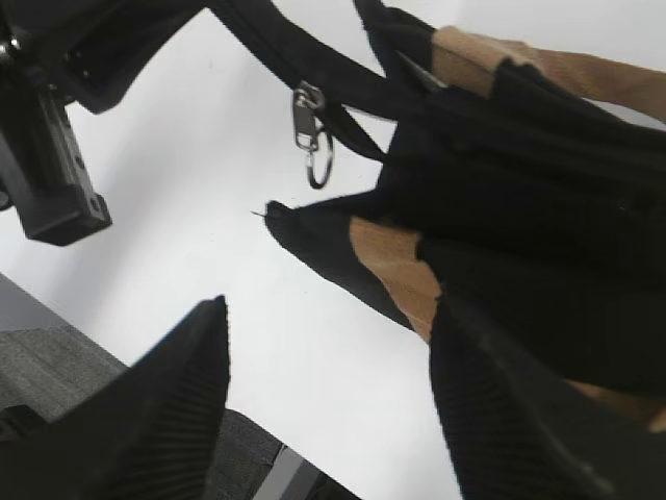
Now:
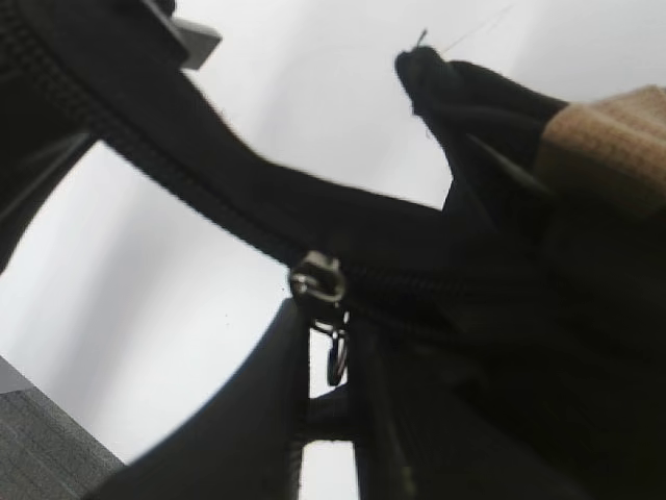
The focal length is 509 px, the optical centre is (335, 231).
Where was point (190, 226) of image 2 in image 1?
[182, 156]
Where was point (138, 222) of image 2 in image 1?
[135, 152]
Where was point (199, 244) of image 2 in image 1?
[189, 171]
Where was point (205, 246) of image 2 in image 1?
[194, 172]
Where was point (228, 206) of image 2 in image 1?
[264, 46]
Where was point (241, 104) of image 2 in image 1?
[231, 55]
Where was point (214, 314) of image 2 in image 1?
[200, 228]
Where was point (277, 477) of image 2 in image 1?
on the gripper
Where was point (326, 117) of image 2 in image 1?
hidden
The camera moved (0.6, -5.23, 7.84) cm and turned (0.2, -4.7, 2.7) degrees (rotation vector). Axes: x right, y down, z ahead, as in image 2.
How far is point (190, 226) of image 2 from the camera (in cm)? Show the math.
Match in image 1: (182, 156)
Lens distortion: small
Corrected for the turn = (182, 156) rotated by (-0.2, 4.7, -2.7) degrees = (223, 166)
Disparity in y = 166 - 226 = -60 px
Pixels from centre = 166 - 231 = -65 px
Depth = (focal length * move down - pixels from centre * move ahead) / disparity = (509 * (-5.23) - (-65) * 7.84) / (-60) = (-2662.07 - (-509.6)) / (-60) = -2152.47 / (-60) = 35.9 cm
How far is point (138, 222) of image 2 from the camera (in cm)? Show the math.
Match in image 1: (135, 152)
Lens distortion: small
Corrected for the turn = (135, 152) rotated by (-0.2, 4.7, -2.7) degrees = (179, 164)
Disparity in y = 164 - 222 = -58 px
Pixels from centre = 164 - 231 = -67 px
Depth = (focal length * move down - pixels from centre * move ahead) / disparity = (509 * (-5.23) - (-67) * 7.84) / (-58) = (-2662.07 - (-525.28)) / (-58) = -2136.79 / (-58) = 36.8 cm
